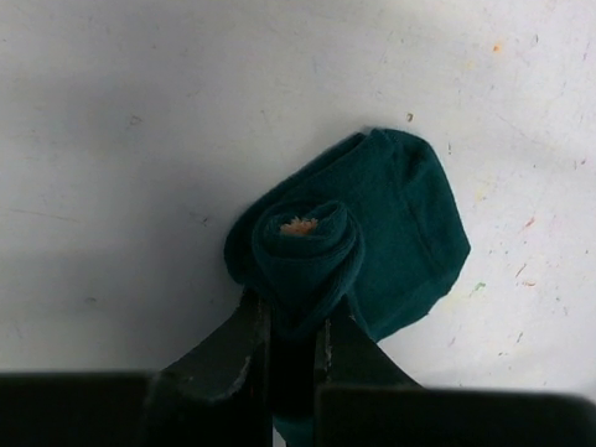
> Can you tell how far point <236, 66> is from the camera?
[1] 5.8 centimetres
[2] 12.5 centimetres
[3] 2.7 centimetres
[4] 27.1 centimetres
2
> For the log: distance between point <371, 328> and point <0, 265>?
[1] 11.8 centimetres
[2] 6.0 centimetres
1
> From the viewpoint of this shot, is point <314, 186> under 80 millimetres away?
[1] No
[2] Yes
1
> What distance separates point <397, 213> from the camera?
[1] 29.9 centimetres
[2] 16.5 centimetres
2
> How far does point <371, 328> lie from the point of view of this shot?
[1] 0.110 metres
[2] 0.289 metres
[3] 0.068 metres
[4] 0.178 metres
4
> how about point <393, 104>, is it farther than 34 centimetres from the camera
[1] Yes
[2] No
2
